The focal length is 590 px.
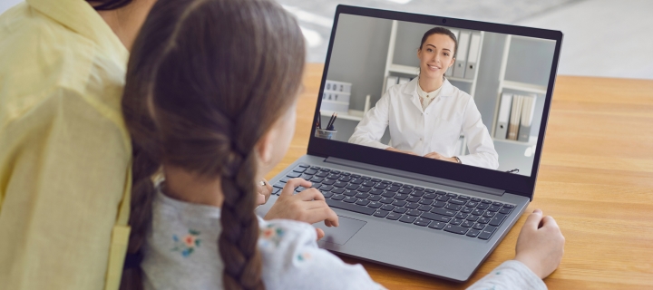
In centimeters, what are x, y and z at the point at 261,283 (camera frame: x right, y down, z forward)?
(-6, 12, 53)

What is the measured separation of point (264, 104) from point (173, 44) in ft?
0.29

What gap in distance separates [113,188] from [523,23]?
4274 millimetres

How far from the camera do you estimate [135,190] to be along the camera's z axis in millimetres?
543

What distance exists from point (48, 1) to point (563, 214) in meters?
0.78

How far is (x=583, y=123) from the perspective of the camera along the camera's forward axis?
1.38 metres

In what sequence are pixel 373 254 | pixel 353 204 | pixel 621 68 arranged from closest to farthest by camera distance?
pixel 373 254
pixel 353 204
pixel 621 68

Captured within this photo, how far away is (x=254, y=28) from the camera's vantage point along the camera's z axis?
51cm

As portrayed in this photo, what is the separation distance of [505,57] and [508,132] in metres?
0.13

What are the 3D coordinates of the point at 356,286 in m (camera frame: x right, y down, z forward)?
(0.03, 0.13, 0.55)

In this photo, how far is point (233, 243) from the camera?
0.51 m

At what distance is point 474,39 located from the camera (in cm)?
99

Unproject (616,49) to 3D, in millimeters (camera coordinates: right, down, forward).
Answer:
(1915, -632, 3916)

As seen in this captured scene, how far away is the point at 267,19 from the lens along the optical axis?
53 centimetres

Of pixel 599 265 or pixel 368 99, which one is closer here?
pixel 599 265

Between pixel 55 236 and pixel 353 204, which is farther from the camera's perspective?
pixel 353 204

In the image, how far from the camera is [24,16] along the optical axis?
0.61m

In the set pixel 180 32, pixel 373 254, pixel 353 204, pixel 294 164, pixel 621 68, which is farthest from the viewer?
pixel 621 68

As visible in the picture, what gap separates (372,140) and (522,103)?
256 millimetres

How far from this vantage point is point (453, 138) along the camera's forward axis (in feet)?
3.18

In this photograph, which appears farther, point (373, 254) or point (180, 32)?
point (373, 254)

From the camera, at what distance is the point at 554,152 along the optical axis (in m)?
1.22

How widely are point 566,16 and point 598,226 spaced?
3691mm
